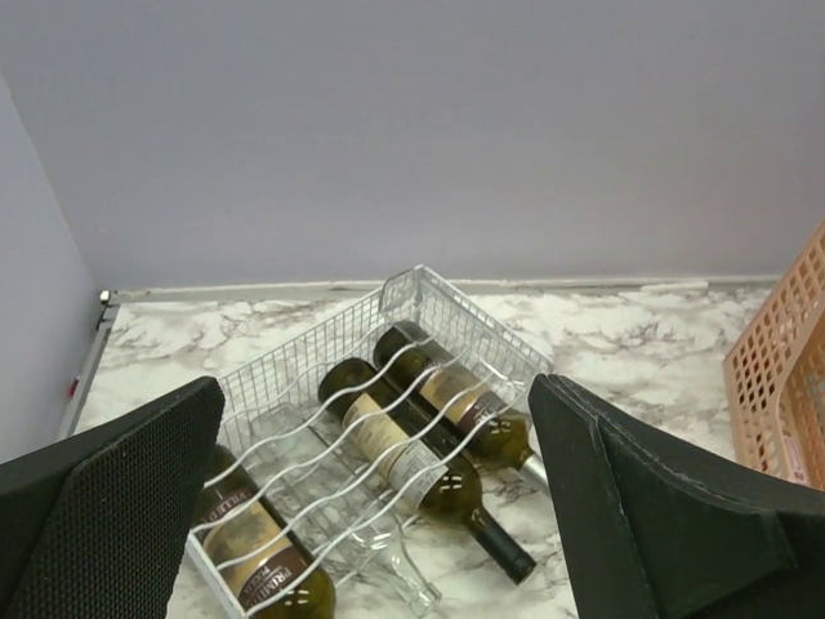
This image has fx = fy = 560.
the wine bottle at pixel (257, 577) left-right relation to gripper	left
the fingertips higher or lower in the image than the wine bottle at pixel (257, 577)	higher
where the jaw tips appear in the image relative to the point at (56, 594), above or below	above
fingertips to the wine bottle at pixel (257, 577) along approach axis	5.3 centimeters
